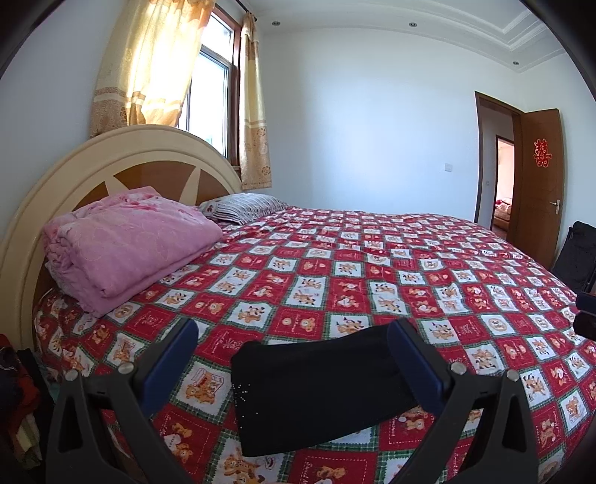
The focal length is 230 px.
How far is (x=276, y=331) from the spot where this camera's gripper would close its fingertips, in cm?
28.2

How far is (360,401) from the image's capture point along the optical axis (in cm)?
23.3

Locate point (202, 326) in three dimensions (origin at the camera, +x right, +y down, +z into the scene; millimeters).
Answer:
(-165, 135, 391)

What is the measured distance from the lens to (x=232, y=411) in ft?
0.781

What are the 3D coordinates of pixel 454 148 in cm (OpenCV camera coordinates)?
(178.3, -114.8, 181.2)

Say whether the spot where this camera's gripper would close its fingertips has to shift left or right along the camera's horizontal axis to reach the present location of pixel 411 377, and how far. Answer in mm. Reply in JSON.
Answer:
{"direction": "right", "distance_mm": 52}

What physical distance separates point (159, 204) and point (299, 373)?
66.0 centimetres

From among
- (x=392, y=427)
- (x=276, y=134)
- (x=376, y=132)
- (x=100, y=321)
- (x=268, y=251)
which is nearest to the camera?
(x=392, y=427)

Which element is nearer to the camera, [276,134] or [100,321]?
[100,321]

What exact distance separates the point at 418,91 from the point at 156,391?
2819 mm

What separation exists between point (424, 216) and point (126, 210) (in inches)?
65.24

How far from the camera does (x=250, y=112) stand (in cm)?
165.5

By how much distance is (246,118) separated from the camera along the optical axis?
1.635m

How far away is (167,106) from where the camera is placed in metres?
0.890

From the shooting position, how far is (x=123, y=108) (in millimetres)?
642

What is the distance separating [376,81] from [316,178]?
132.7 centimetres

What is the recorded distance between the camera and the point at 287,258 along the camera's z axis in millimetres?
710

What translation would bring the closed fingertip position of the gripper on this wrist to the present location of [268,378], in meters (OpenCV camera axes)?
(-0.028, 0.125, 0.132)

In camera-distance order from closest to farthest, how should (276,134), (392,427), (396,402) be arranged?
(392,427)
(396,402)
(276,134)

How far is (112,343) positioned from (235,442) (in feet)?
1.006

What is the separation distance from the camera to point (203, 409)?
23.7cm

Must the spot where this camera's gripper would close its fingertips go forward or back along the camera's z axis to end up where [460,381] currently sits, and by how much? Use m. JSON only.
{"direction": "back", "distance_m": 0.076}

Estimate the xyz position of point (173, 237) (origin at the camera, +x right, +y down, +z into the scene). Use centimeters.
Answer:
(-33.2, -4.7, 58.5)

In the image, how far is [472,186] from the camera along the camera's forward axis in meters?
1.887

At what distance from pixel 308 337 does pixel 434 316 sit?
0.938 ft

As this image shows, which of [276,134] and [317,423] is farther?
[276,134]

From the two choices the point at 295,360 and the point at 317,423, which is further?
the point at 295,360
